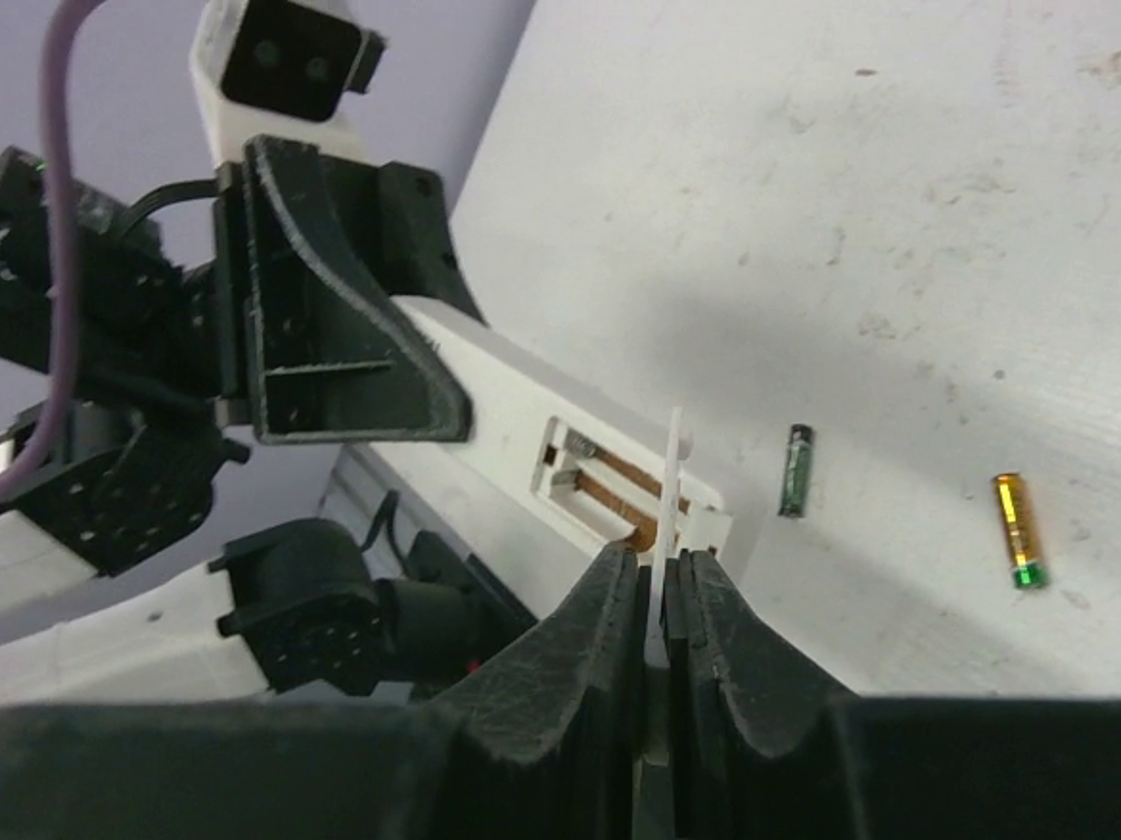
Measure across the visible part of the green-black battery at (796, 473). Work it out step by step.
Physical size ~ 4.3 cm
Edges: (792, 516), (802, 424)
Apparent size = sqrt((802 - 792)**2 + (516 - 424)**2) = 93 px
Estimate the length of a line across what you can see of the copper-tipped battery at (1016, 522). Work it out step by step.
Physical size ~ 4.2 cm
Edges: (1005, 475), (1032, 587)
Apparent size = sqrt((1032 - 1005)**2 + (587 - 475)**2) = 115 px
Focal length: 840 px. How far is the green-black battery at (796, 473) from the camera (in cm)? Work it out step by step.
Distance = focal length * physical size / apparent size = 840 * 4.3 / 93 = 38.8 cm
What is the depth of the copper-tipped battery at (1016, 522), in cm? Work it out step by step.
Distance = focal length * physical size / apparent size = 840 * 4.2 / 115 = 30.7 cm
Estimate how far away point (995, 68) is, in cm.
36.2
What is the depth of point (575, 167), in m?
0.59
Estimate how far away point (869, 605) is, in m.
0.35
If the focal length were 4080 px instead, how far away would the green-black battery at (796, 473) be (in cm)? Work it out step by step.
Distance = focal length * physical size / apparent size = 4080 * 4.3 / 93 = 188.6 cm
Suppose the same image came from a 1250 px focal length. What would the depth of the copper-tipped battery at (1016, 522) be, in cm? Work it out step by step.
Distance = focal length * physical size / apparent size = 1250 * 4.2 / 115 = 45.7 cm
